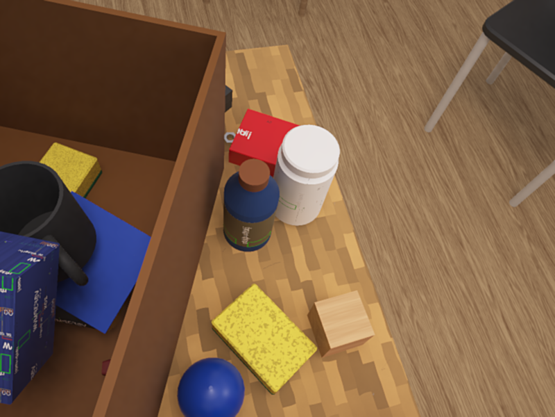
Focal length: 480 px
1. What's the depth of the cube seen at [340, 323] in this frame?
19.0 inches
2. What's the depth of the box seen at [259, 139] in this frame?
23.7 inches
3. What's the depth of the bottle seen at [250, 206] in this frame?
18.7 inches
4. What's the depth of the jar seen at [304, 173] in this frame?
18.9 inches
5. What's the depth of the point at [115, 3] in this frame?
71.7 inches
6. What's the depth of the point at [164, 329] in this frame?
16.1 inches
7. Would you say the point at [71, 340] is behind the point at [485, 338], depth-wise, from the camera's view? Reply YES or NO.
NO
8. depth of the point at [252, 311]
19.7 inches
